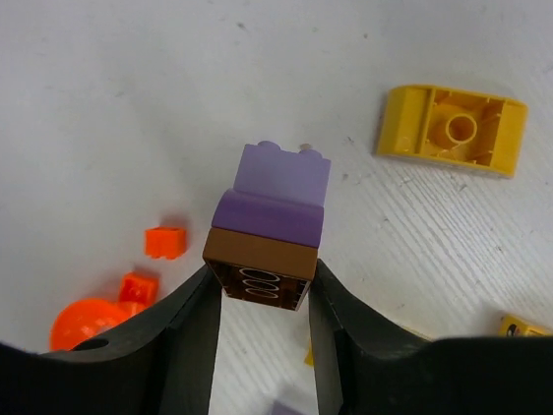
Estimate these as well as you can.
pixel (208, 3) camera distance (millimetres): 201
the brown brick at (261, 266) distance from lens (millimetres): 111
pixel (368, 161) camera depth (millimetres): 193
the purple brick at (275, 193) distance from lens (millimetres): 135
farther from camera (pixel (308, 206) vs pixel (402, 38)): pixel (402, 38)
3D dist the brown brick at (261, 266) to the purple brick at (275, 193) (millimetres): 33
range to pixel (510, 192) (millimetres): 186
pixel (96, 2) depth estimate (millimetres): 208
